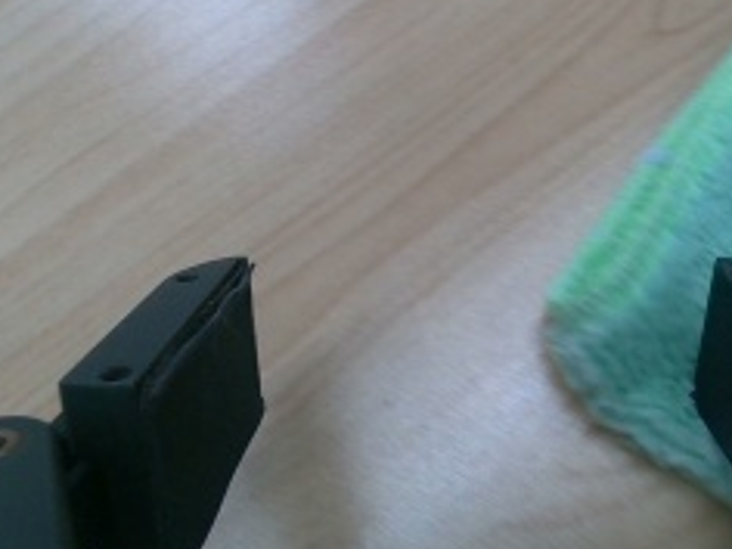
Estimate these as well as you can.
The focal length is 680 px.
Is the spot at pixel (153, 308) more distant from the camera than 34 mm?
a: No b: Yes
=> b
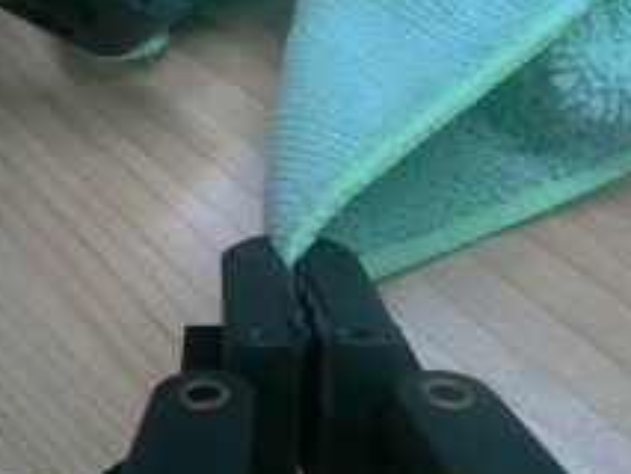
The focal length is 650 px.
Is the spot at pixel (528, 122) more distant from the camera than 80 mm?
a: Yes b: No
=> a
